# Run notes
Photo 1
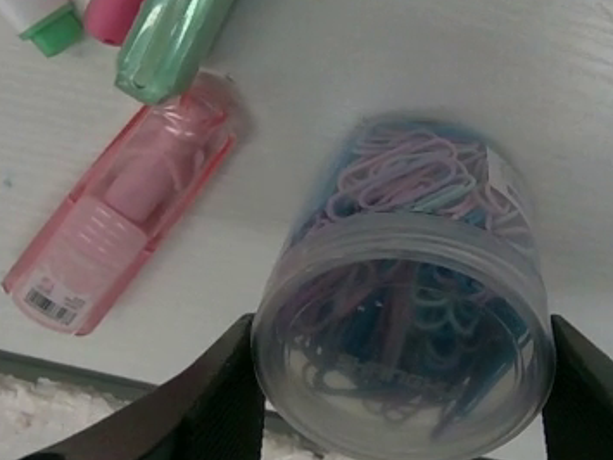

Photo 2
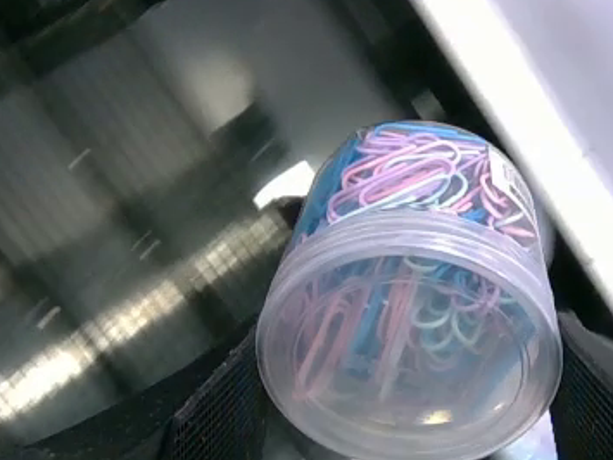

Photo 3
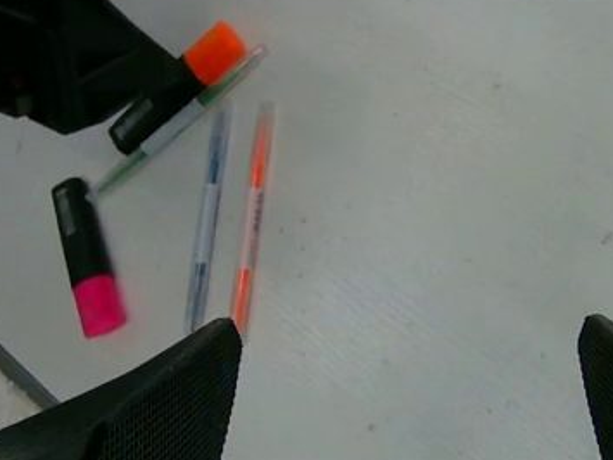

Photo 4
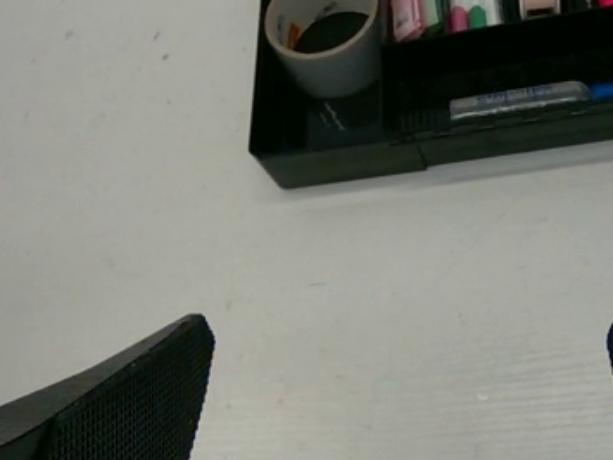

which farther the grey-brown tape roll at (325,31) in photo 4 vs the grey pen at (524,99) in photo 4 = grey-brown tape roll
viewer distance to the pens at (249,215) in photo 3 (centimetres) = 40.7
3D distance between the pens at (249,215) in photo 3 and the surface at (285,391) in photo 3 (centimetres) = 10.3
